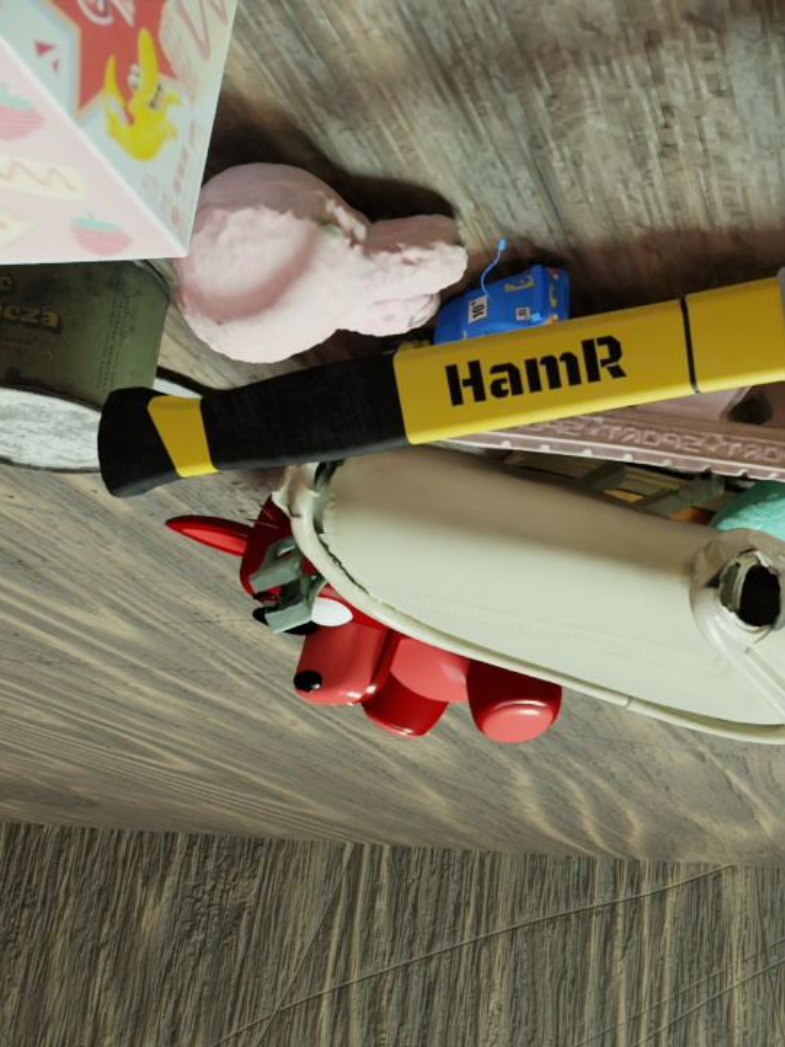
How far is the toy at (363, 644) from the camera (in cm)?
73.6
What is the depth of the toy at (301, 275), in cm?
49.5
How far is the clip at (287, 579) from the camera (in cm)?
58.5
